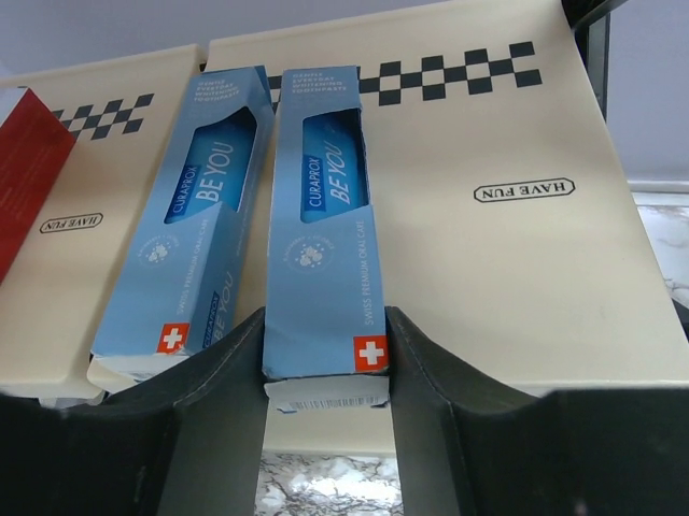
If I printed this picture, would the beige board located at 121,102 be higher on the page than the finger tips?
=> Yes
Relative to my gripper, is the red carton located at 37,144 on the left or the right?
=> Left
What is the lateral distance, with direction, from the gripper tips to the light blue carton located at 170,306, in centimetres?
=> Left 5.5 cm
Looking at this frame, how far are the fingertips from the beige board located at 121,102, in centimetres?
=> 23.8 cm
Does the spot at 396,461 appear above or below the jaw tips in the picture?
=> Below
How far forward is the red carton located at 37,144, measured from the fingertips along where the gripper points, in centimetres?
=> 12.9 cm
